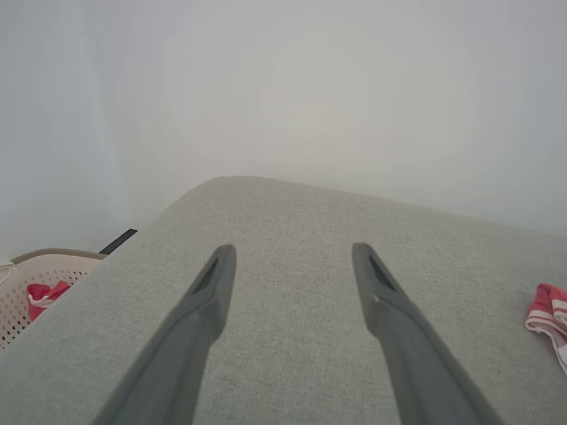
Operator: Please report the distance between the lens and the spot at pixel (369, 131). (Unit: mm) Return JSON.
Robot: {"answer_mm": 551}
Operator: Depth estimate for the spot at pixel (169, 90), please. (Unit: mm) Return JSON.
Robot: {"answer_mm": 616}
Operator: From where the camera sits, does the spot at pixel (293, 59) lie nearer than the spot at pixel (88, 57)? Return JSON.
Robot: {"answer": true}
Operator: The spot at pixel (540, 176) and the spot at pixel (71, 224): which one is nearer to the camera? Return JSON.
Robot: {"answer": "spot at pixel (540, 176)"}
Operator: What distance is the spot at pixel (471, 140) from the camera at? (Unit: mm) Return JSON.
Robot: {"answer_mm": 512}
